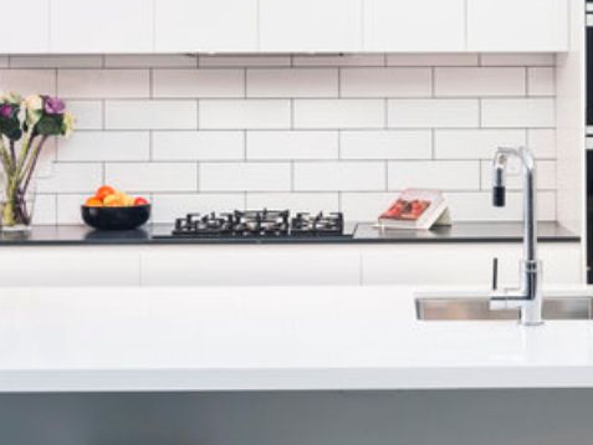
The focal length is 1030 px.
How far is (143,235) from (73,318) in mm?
1692

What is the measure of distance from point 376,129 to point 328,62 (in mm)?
336

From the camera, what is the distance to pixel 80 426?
2.07m

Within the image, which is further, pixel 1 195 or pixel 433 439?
pixel 1 195

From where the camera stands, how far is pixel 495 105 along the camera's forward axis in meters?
4.14

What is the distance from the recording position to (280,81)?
4.22 m

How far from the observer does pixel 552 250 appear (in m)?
3.56

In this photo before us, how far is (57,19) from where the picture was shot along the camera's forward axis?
3.89 metres

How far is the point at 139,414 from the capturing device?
2.05 m

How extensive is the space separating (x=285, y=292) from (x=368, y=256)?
1234 mm

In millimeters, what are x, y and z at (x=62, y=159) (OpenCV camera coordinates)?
(-943, -259, 4296)

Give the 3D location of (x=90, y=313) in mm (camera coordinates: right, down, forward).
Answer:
(-422, 187, 2192)

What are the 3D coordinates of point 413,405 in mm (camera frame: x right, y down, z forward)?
(225, 351, 1970)

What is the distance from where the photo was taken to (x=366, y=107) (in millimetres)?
4198

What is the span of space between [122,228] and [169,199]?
1.14 ft

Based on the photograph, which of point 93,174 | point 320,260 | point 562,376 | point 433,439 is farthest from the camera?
point 93,174

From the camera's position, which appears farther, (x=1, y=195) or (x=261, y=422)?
(x=1, y=195)

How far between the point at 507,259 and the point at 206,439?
1818 mm

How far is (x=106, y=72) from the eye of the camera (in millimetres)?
4264

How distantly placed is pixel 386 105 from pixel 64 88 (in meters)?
1.31

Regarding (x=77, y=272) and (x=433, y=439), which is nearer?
(x=433, y=439)

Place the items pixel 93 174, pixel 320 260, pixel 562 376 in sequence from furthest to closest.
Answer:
pixel 93 174 > pixel 320 260 > pixel 562 376

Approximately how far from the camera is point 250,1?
382 centimetres
